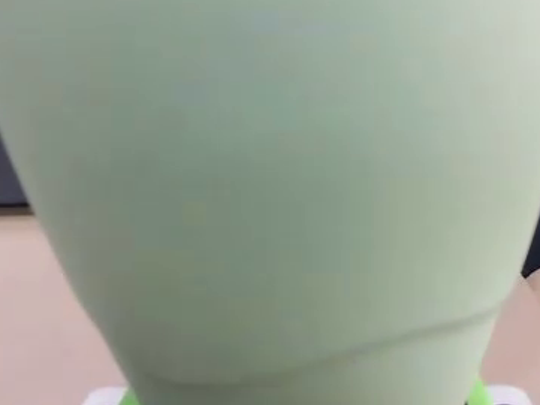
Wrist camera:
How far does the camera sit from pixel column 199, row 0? 4.1cm
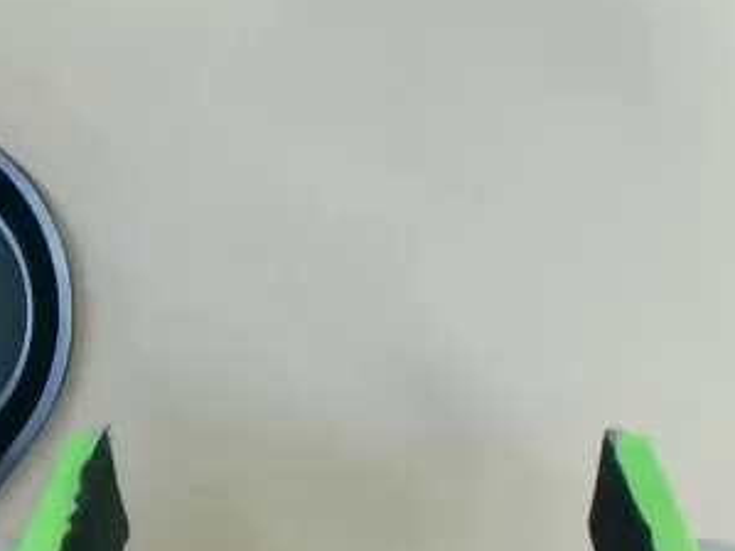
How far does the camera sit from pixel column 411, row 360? 26.4cm
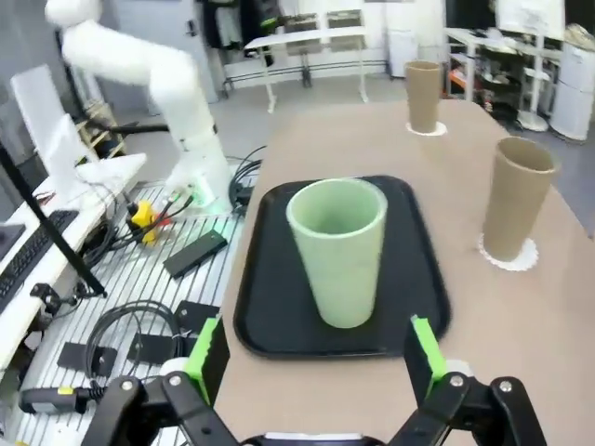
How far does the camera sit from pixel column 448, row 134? 70.8cm
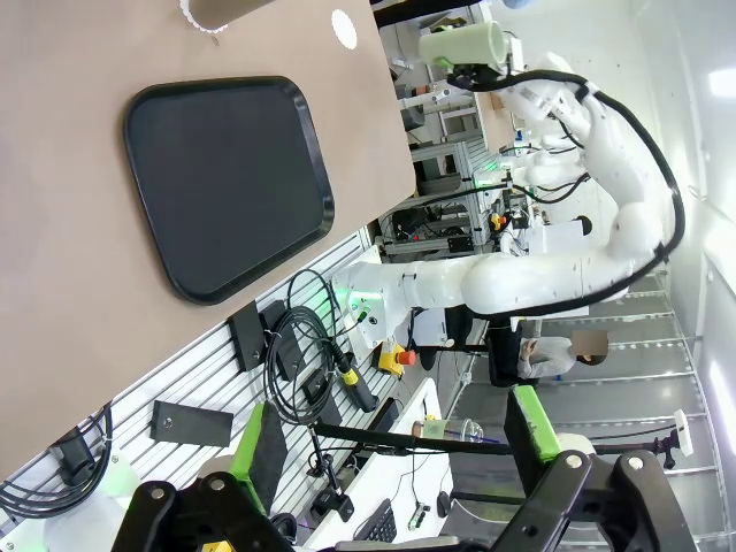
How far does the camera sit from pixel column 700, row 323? 358.0cm
